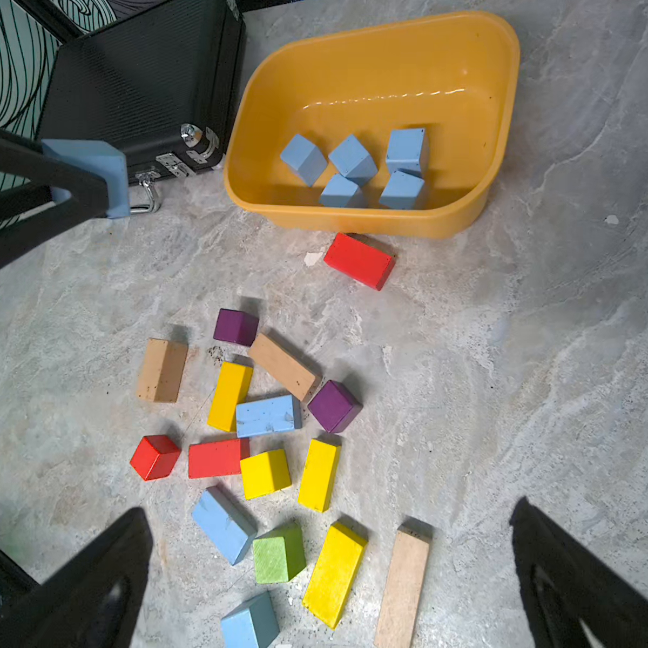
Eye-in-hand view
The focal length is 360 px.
Input: Would you be wrong to say the blue block near (224, 522) is in neither the centre nor the left of the picture?
[A] no
[B] yes
Output: [B]
Input: Rotating the picture 90 degrees counterclockwise, which would sit farther right, the green block near (278, 557) or the blue cube near (304, 158)?
[A] the blue cube
[B] the green block
Output: [B]
Input: Measured horizontally, which side edge of the photo is a longer distance from the blue block near (224, 522): right or left?
[A] right
[B] left
Output: [A]
